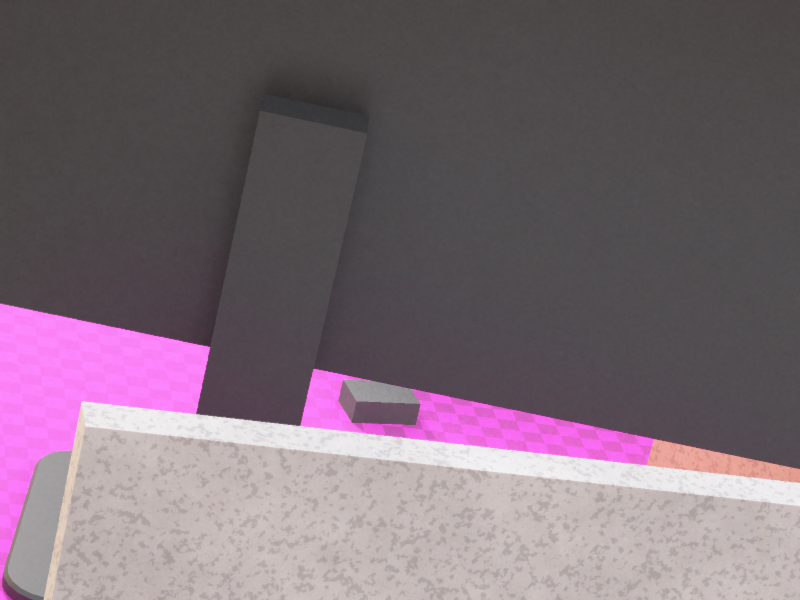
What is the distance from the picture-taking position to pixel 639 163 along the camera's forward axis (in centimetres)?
146.1

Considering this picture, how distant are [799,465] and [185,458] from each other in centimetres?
52.7

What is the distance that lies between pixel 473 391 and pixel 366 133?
168mm

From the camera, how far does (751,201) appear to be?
1.47 meters

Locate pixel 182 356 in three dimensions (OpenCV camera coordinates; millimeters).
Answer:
(-137, 36, 1796)

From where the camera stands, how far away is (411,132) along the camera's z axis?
1.46m

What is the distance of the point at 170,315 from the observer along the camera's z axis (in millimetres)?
1503

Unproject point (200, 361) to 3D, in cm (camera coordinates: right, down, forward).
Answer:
(-12.6, 3.9, 179.5)

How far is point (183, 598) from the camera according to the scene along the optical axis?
3.686 feet

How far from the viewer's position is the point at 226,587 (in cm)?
112.5

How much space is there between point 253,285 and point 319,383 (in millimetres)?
344

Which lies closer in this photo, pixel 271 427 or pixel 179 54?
pixel 271 427

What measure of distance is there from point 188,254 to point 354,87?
0.420 feet

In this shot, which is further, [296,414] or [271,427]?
[296,414]

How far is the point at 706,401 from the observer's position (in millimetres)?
1516

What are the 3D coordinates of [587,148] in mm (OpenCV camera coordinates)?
(96, -78, 1459)

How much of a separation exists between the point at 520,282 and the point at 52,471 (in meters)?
0.30

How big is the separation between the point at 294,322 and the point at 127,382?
0.979ft

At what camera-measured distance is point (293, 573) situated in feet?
3.70

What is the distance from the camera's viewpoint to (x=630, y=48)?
1436mm
